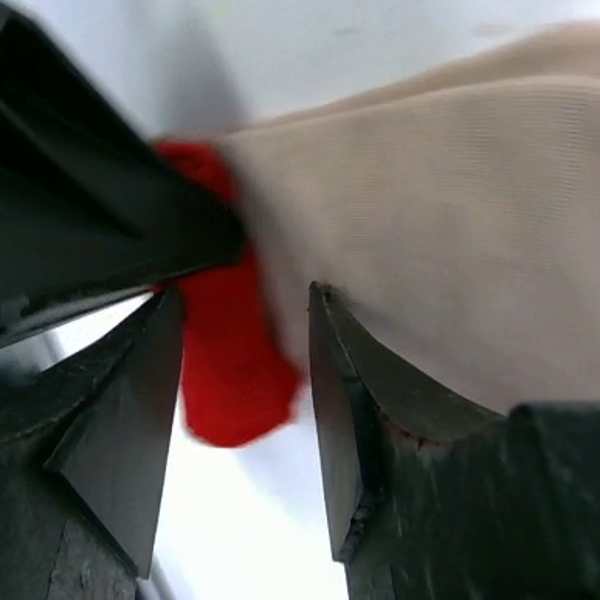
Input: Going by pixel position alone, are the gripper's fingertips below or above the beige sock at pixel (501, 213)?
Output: Below.
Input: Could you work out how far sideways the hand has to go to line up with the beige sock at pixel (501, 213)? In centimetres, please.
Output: Right 5.4 centimetres.
